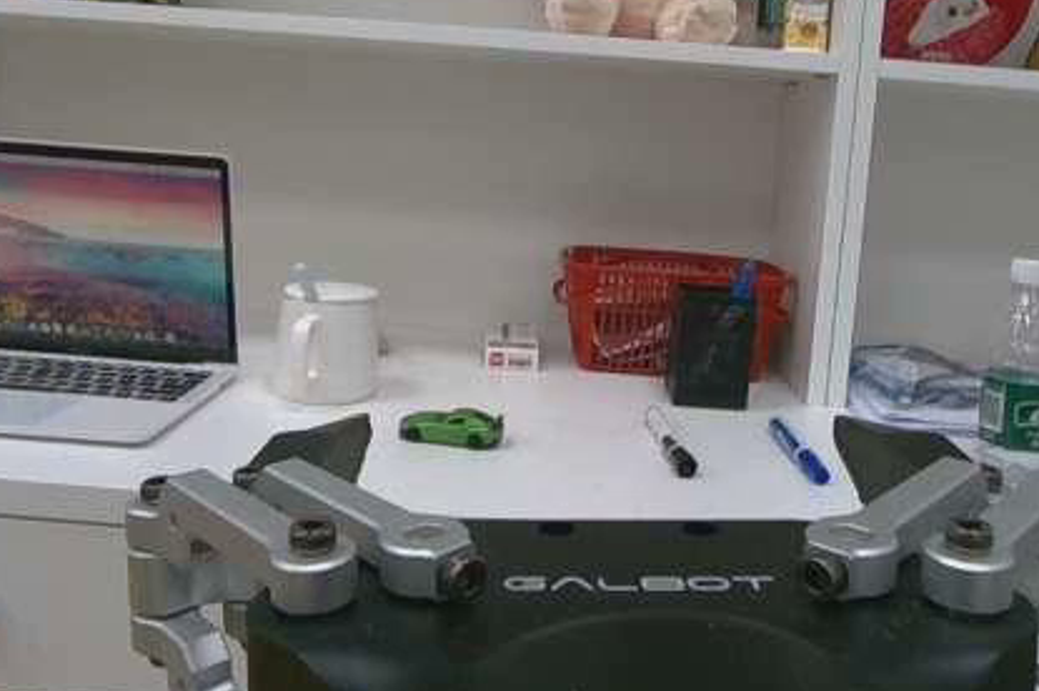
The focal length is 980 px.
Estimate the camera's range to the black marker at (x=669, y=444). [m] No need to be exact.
Roughly 0.77 m
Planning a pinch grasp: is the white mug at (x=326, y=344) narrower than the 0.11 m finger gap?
Yes
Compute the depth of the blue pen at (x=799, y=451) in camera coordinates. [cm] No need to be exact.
Roughly 79 cm
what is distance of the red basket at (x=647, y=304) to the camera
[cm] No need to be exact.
Roughly 102 cm
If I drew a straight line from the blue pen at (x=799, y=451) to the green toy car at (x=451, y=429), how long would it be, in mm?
Roughly 280 mm
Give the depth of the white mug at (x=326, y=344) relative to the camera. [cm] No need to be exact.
Roughly 84 cm
